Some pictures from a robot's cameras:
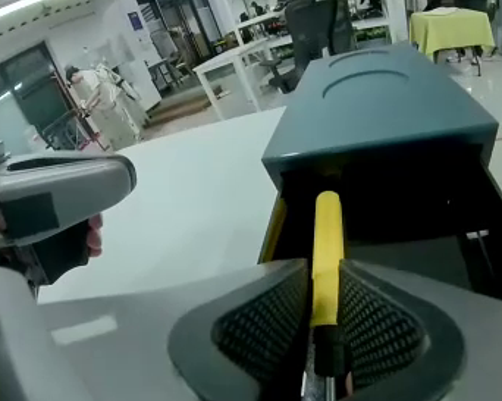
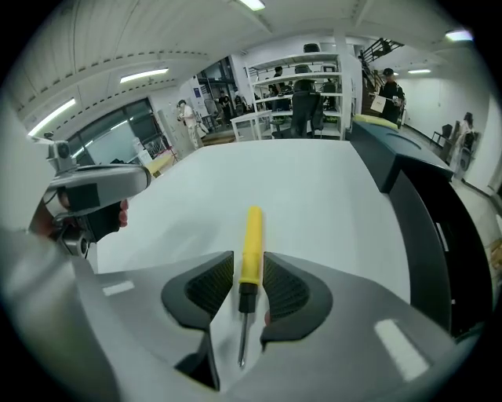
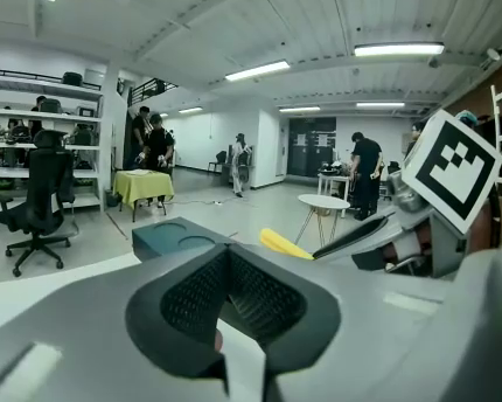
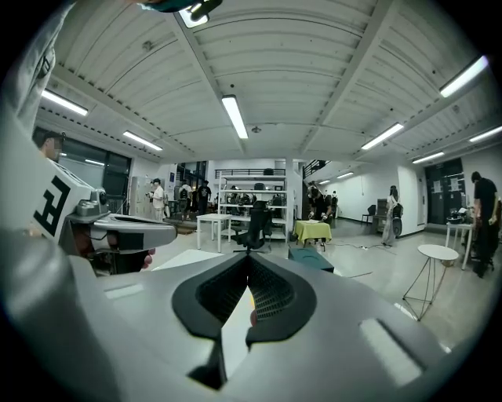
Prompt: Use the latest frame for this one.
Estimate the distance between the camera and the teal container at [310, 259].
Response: Looks like 1.6 feet.

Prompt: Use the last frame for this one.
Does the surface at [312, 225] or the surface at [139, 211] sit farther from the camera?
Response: The surface at [139, 211], by depth.

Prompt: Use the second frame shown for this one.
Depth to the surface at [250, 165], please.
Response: Approximately 0.9 feet.

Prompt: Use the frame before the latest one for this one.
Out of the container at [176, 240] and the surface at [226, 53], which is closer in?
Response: The nearer one is the container at [176, 240].

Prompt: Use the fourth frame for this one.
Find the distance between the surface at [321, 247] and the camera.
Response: 8.5 feet.

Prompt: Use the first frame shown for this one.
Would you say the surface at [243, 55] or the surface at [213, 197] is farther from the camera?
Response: That would be the surface at [243, 55].

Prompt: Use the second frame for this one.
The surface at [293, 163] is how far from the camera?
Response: Depth: 0.8 feet.

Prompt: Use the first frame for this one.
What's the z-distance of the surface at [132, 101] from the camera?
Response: It's about 14.0 feet away.

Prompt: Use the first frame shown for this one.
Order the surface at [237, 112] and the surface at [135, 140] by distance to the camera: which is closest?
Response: The surface at [237, 112], it seems.

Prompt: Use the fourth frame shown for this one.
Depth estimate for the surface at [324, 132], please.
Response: 8.1 feet or so.

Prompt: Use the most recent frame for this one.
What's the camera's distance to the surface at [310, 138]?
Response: 8.7 feet.

